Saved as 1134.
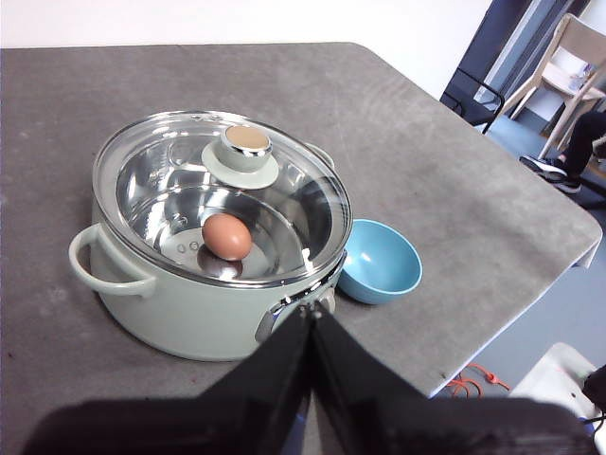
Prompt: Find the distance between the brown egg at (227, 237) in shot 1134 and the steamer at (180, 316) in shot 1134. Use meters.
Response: 0.104m

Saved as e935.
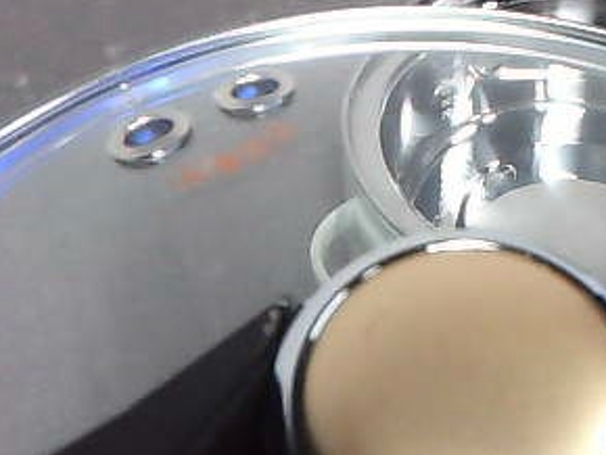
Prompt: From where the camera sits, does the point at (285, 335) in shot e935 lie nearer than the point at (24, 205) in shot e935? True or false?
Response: True

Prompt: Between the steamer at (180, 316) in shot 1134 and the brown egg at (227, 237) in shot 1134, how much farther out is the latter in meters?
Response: 0.081m

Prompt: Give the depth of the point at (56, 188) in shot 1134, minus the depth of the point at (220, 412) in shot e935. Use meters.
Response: 0.418m

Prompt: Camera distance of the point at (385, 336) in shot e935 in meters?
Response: 0.106m

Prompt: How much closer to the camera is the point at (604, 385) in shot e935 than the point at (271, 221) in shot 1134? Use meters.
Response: 0.392m

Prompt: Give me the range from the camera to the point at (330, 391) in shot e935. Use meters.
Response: 0.104m

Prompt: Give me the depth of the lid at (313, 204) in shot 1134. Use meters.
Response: 0.472m

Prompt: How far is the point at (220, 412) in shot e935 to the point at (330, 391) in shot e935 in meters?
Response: 0.012m

